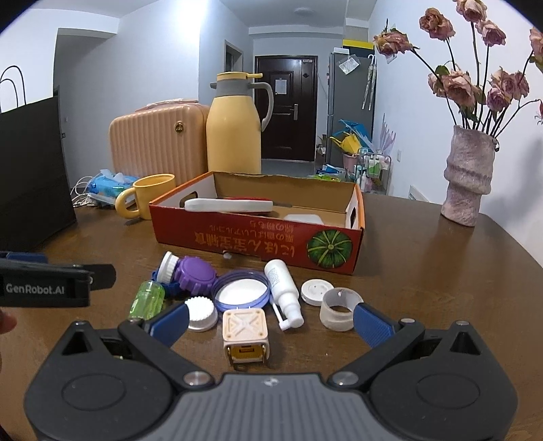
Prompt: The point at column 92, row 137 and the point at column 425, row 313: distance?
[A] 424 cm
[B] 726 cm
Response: A

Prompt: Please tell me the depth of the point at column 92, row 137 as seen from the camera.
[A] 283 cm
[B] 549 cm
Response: A

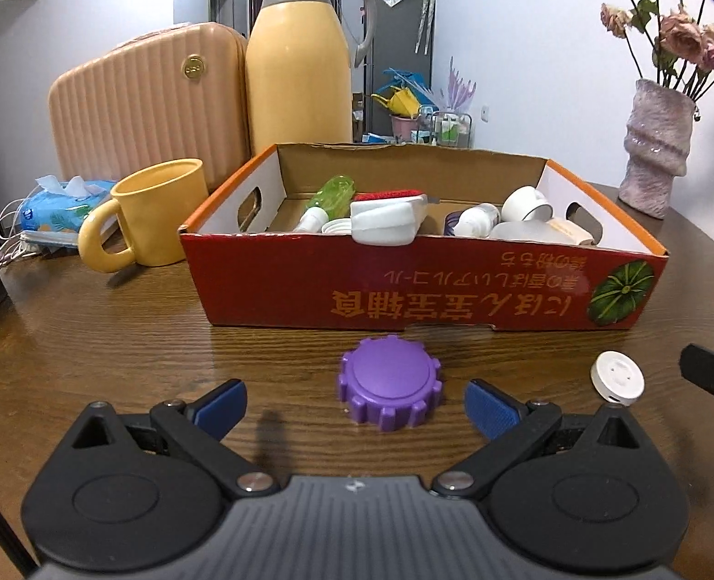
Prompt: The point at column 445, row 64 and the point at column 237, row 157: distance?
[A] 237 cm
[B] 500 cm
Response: A

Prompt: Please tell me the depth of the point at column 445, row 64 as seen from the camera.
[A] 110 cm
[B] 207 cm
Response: B

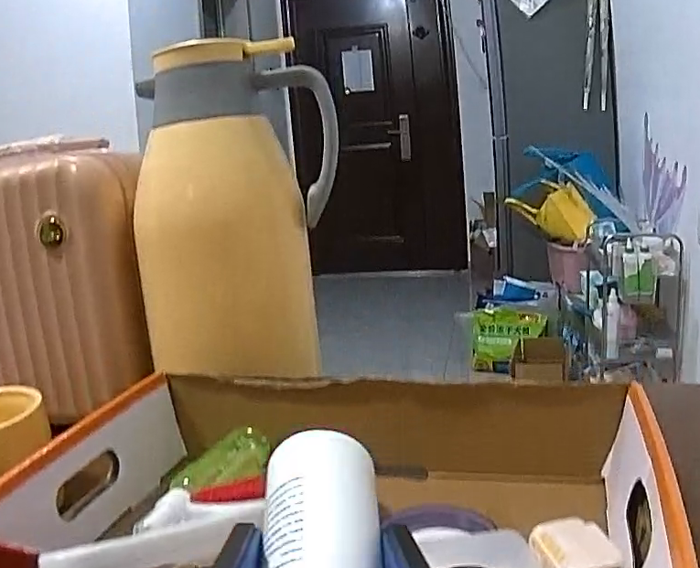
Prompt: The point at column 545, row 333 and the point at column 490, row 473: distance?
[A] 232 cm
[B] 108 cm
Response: A

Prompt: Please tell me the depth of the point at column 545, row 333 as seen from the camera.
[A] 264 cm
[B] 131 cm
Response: A

